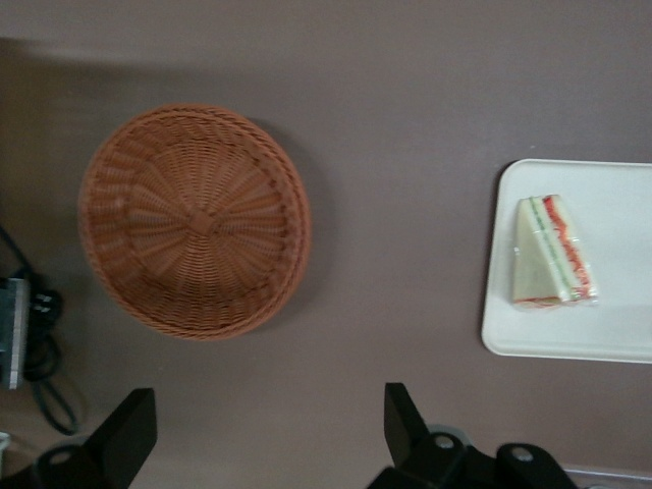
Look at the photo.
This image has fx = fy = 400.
Input: Measure the spot at [483, 235] to the spot at [380, 187], straight line. Report lengths in m.
Output: approx. 0.150 m
Input: Tell me: the spot at [409, 416] or the spot at [291, 120], which is nearer the camera?
Output: the spot at [409, 416]
Input: What's the depth to the spot at [458, 134]? Report lengths in m.
Output: approx. 0.497 m
Input: How far is it from the spot at [409, 416] over to the spot at [491, 224]? Report lengths in m.
Output: approx. 0.448 m
Input: Which object lies further away from the lens, the spot at [171, 466] or the spot at [380, 187]?
Output: the spot at [171, 466]
Input: What is the distance between the camera and the spot at [491, 224]? Report lengths in m.
Output: approx. 0.516 m
Input: Please report the distance between the lens and the spot at [483, 235]. Report lengths in m.
Output: approx. 0.519 m
Input: How far apart are the spot at [171, 466] and the spot at [291, 120] in real space, point to point? Report lengths in m.
Output: approx. 0.551 m
